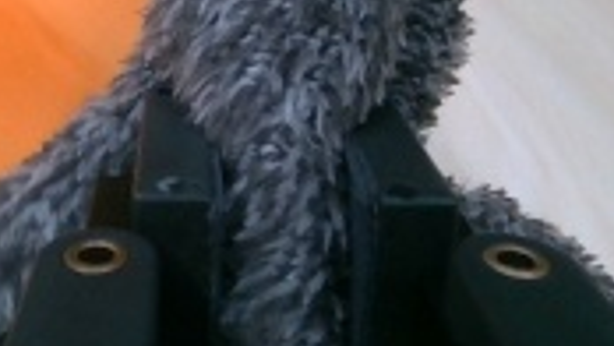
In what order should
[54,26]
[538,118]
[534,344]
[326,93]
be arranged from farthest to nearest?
[538,118] → [54,26] → [326,93] → [534,344]

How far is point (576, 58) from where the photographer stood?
0.244 meters

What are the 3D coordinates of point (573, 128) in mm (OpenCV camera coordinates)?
(74, -13, 233)

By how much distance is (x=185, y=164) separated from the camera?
0.079 metres

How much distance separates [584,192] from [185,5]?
16.0 centimetres

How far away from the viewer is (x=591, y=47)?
247 mm

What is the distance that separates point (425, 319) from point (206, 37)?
0.129 feet

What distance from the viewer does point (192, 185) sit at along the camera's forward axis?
75 millimetres

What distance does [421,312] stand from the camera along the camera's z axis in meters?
0.080

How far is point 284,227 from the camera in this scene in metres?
0.083

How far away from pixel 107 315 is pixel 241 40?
3.8 cm

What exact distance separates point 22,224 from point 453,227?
4.7 cm

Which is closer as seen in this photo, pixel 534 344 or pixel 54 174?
pixel 534 344

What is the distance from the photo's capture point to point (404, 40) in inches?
3.87

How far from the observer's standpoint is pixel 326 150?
0.281ft

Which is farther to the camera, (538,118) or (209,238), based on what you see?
(538,118)

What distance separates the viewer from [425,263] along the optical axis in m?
0.078

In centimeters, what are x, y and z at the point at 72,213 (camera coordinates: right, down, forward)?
(-2.7, 0.5, 8.8)

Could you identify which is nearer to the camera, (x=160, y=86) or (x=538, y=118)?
(x=160, y=86)

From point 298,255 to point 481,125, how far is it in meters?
0.160

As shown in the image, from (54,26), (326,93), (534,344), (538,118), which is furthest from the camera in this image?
(538,118)

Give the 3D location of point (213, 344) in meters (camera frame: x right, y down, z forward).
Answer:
(-0.010, 0.017, 0.080)
